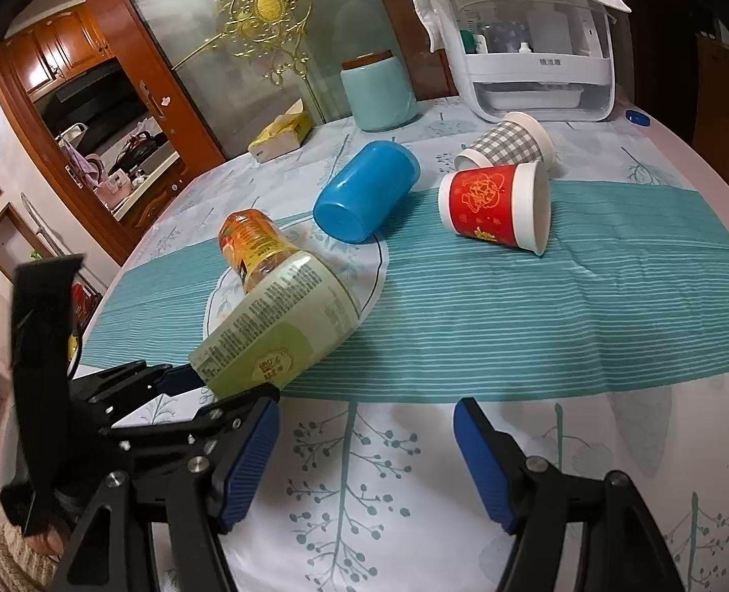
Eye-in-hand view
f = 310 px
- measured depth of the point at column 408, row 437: 0.163 m.
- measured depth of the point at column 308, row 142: 0.550 m.
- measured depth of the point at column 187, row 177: 1.505 m.
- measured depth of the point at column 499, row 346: 0.180 m.
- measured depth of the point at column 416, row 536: 0.124 m.
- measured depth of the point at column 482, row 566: 0.102 m.
